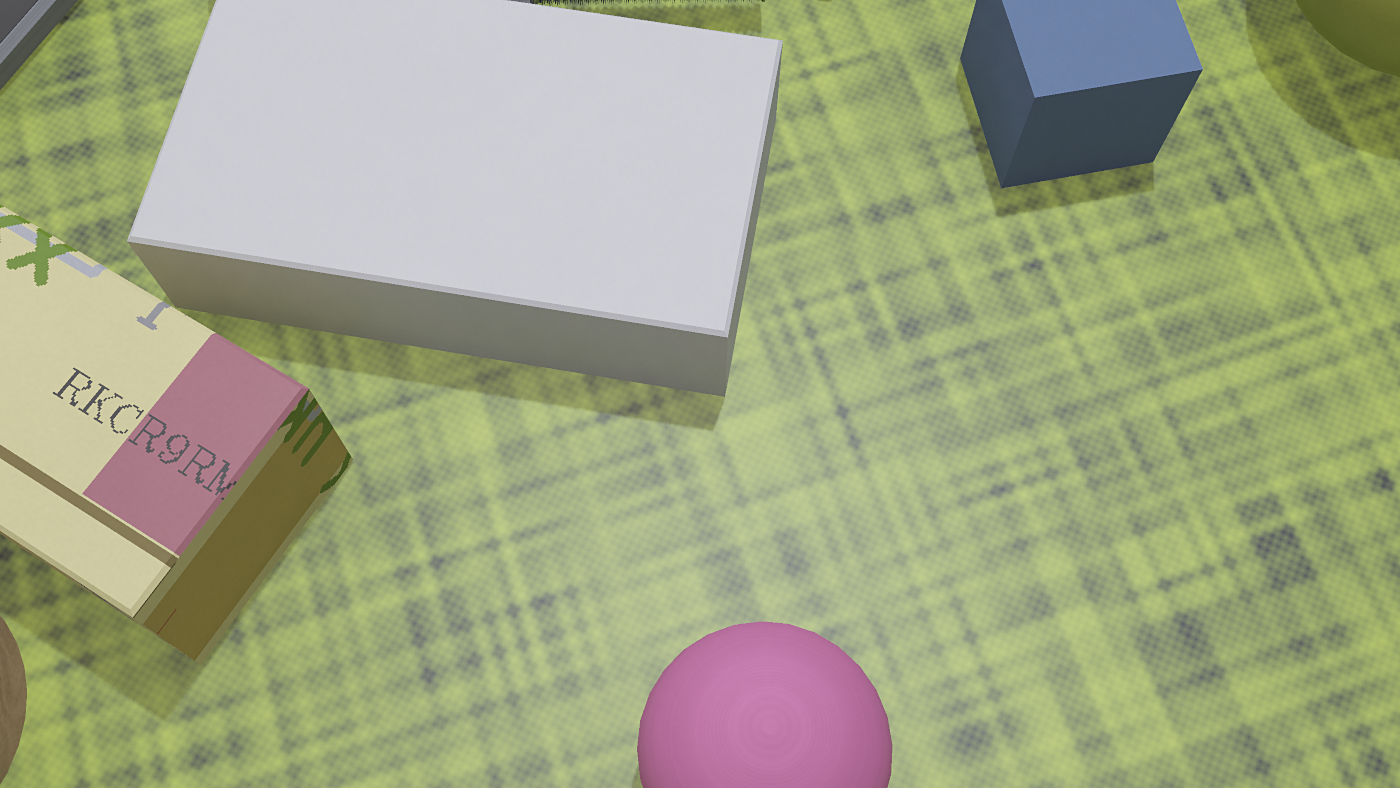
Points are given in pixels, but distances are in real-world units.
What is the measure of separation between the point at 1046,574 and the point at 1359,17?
124mm

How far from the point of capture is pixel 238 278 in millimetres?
271

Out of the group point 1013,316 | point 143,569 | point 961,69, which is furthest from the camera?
point 961,69

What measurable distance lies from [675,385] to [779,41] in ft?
0.225

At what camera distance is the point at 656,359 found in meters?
0.272

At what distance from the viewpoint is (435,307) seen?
0.268m

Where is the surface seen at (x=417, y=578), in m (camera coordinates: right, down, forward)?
(-0.052, 0.034, 0.270)

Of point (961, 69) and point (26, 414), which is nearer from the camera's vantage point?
point (26, 414)

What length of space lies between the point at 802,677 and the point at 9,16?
0.218 metres

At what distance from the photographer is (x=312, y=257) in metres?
0.263

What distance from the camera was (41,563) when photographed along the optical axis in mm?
271

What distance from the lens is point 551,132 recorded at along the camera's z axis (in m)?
0.273

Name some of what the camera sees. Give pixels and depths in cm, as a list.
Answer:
- ball [764,715]: 21.9 cm
- cube [1076,83]: 27.3 cm

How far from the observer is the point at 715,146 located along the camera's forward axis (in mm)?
272

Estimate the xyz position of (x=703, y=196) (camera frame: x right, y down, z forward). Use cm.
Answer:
(0.1, -3.6, 26.8)

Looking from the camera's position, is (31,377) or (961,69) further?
(961,69)

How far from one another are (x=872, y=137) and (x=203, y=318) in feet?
0.459

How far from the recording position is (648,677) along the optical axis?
263 millimetres
